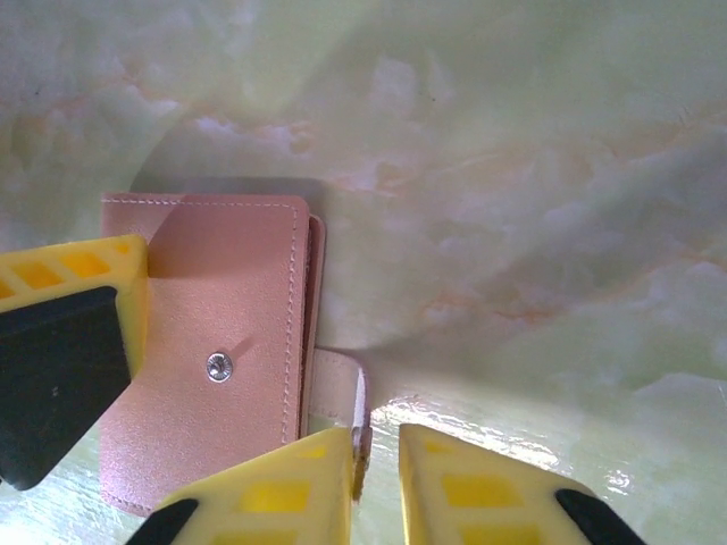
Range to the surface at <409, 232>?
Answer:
127 millimetres.
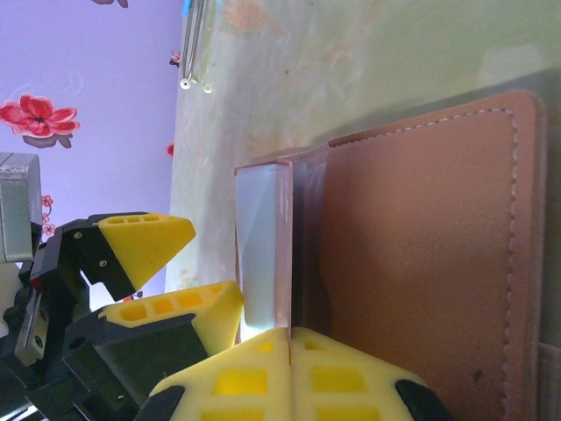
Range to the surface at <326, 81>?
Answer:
126 millimetres.
